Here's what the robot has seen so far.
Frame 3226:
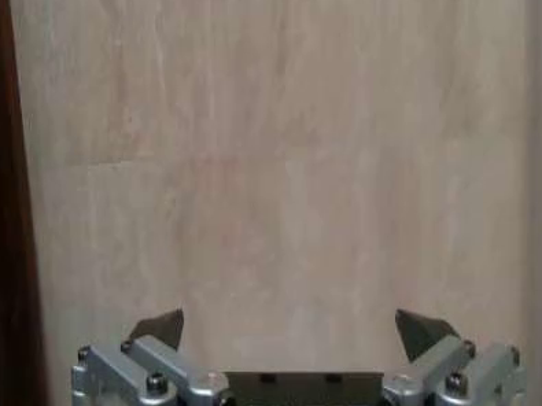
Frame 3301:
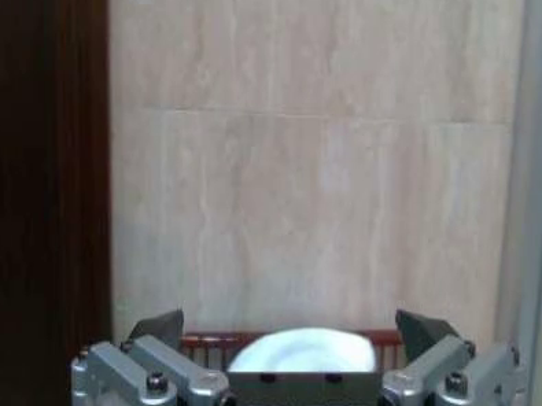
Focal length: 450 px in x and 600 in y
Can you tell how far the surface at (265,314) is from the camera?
53.8 centimetres
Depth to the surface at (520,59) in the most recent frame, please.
54.2 centimetres
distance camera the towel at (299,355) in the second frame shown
48.8 centimetres
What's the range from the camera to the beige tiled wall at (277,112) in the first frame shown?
41.2 centimetres
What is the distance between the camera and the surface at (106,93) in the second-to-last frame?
39.9 centimetres
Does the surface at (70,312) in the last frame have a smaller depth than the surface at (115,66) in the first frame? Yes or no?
no
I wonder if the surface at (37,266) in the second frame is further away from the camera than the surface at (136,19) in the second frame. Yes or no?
yes
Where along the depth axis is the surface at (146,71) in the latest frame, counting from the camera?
47.9 centimetres
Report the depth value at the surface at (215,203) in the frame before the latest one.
41.9 centimetres
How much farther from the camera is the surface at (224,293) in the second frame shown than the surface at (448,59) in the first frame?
11.0 centimetres
